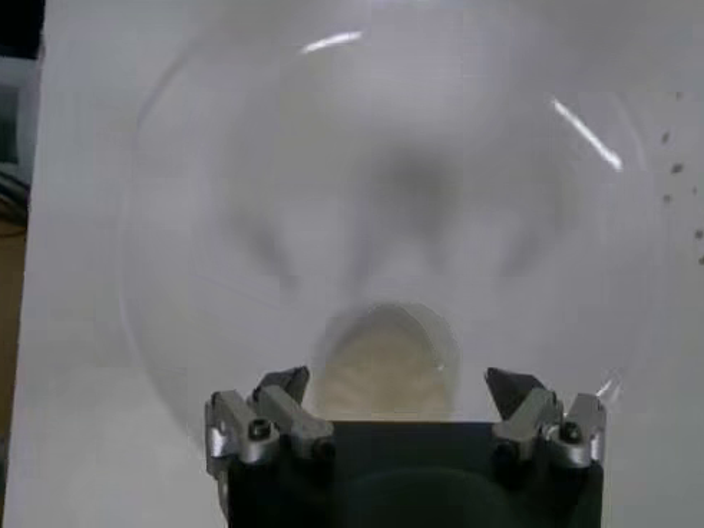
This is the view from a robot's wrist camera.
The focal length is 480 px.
> Distance from camera: which is greater, the spot at pixel column 383, row 436 or the spot at pixel column 0, row 231? Tell me briefly.
Looks like the spot at pixel column 0, row 231.
> What distance separates the spot at pixel column 251, row 464 from the spot at pixel column 250, row 154 in cm? Tell me briefly.
Around 19.1 cm.
> I'm wondering how far the spot at pixel column 0, row 231 is from the spot at pixel column 245, row 76. Answer in cm. Tell me briefly.
It's about 93.4 cm.
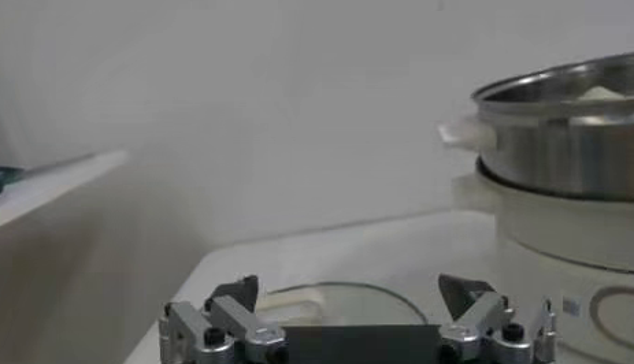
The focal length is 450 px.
> Distance from camera: which is greater, the spot at pixel column 422, row 300 or the spot at pixel column 65, row 70? Tell me briefly.
Looks like the spot at pixel column 65, row 70.
> What distance separates the spot at pixel column 440, row 2 from the spot at pixel column 581, row 40 in cm? Tell me briefly.
Around 22.0 cm.
> I'm wondering how far the spot at pixel column 65, row 70 is from the spot at pixel column 536, row 173. Answer in cm. Tell me briefly.
It's about 75.5 cm.
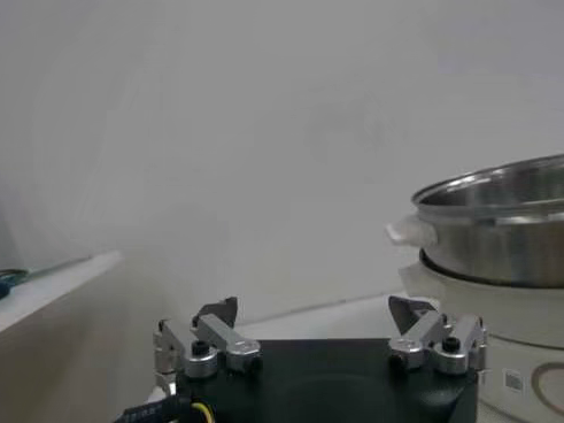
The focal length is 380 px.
> What distance separates the spot at pixel column 10, row 253 from the spot at pixel column 131, row 121 in cm? Tell me briefly.
Around 38.8 cm.
> I'm wondering how far the spot at pixel column 470, row 259 is from the spot at pixel column 406, row 254. Answer in cm. Tell me briefly.
It's about 39.5 cm.
